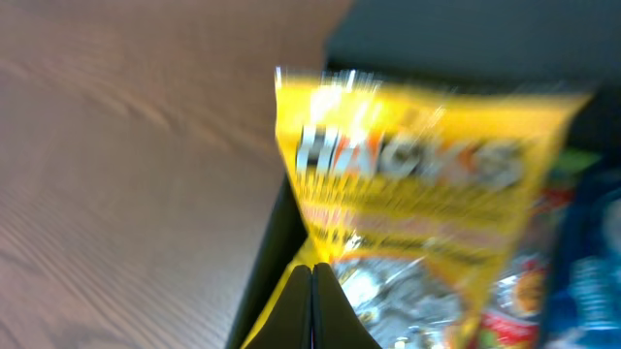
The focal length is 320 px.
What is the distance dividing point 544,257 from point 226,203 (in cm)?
21.6

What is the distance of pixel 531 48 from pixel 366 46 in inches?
2.94

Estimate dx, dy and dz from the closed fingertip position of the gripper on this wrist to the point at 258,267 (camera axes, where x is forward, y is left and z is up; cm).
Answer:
(7.2, 2.6, -1.5)

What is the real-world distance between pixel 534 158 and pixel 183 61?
29.9 centimetres

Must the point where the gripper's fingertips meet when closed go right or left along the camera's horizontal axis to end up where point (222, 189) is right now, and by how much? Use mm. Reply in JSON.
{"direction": "left", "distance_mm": 71}

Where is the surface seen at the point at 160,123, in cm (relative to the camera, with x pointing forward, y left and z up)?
(30.2, 14.2, 4.8)

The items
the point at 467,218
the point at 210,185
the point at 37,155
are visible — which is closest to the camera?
the point at 467,218

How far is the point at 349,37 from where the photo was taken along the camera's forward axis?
0.546 feet

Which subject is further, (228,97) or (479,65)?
(228,97)

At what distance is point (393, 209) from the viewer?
13.4cm

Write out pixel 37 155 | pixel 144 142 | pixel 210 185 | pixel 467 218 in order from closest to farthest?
pixel 467 218 → pixel 210 185 → pixel 144 142 → pixel 37 155

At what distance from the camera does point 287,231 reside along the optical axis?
0.169 m

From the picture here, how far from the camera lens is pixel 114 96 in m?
0.331

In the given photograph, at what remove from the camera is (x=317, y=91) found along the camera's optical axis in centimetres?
14.4

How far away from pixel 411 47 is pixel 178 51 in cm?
24.8

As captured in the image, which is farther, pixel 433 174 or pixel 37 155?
pixel 37 155

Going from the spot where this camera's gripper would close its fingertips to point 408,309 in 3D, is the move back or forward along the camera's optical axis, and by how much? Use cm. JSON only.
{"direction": "forward", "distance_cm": 4.0}

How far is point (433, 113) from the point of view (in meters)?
0.134

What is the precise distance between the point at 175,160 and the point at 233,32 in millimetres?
132

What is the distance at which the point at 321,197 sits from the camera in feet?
0.462

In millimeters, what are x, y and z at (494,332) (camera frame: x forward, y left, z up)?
(163, -97, -83)

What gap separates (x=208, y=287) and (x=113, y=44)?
290 mm

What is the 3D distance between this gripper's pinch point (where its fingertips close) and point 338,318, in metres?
0.031

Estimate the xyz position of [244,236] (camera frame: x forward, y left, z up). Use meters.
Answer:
(0.250, 0.051, -0.050)

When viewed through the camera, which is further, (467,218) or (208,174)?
(208,174)

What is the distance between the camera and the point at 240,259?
0.811 ft

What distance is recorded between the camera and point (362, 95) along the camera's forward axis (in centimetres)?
14.0
